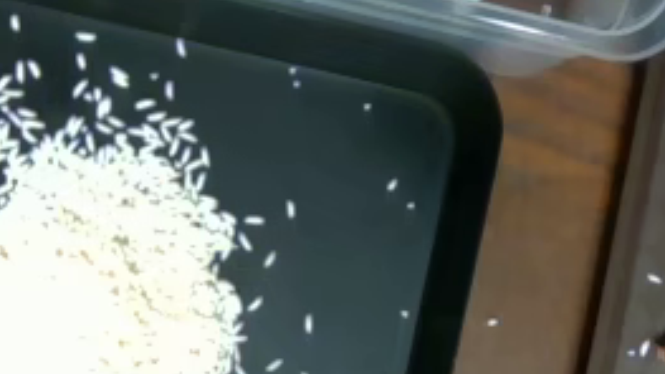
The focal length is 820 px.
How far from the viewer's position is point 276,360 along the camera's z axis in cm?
29.3

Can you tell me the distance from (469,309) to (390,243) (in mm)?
38

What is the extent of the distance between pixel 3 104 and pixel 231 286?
97 mm

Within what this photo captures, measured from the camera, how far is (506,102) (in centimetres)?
29.7

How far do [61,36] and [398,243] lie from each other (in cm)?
13.4

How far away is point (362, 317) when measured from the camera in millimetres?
293

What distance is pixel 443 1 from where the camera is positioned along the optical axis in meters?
0.202

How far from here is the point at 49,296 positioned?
11.48 inches

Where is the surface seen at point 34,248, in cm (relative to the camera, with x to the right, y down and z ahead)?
(-9.8, 2.1, 29.3)

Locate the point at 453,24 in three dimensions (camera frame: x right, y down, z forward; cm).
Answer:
(3.2, -4.3, 21.4)

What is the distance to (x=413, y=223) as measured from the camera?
0.294 m

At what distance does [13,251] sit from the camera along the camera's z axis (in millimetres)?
294

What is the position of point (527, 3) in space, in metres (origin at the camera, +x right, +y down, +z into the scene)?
(0.072, -0.068, 0.298)

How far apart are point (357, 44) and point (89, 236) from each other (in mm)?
111

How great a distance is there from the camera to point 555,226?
0.296 meters

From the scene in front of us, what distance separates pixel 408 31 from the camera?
0.821ft

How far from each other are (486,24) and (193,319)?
0.150 meters
